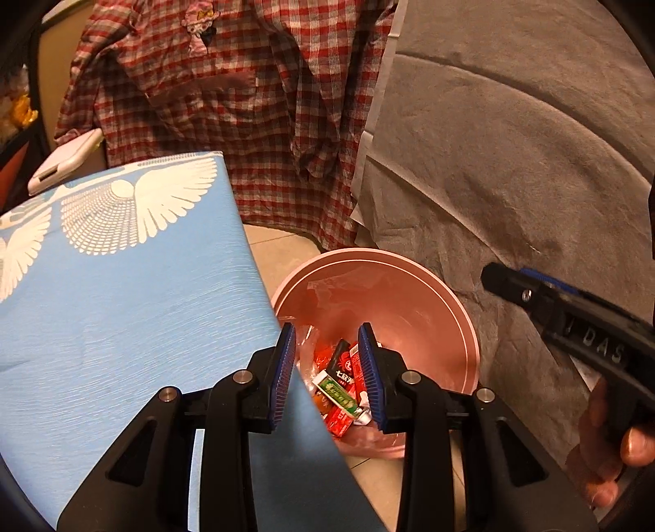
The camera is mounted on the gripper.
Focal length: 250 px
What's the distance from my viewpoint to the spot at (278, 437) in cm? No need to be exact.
13
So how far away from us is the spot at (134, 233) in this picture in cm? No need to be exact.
22
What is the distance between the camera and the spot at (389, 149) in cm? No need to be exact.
36
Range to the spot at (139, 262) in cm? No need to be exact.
20
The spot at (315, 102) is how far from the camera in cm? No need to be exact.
38
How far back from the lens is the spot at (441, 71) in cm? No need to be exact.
23
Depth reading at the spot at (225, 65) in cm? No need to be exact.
37
